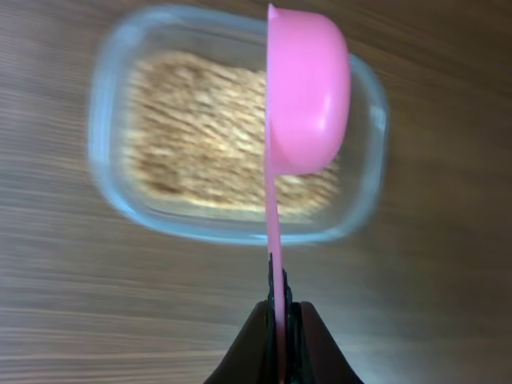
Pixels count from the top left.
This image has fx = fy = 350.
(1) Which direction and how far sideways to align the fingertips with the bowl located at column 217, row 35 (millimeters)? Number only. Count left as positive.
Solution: 38
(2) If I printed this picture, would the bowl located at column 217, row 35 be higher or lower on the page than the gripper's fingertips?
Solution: higher
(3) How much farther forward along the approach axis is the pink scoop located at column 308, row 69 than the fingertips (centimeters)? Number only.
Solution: 4.3
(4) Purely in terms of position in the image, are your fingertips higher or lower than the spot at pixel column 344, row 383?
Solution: higher
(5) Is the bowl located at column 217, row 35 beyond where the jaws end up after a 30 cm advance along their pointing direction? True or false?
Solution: false
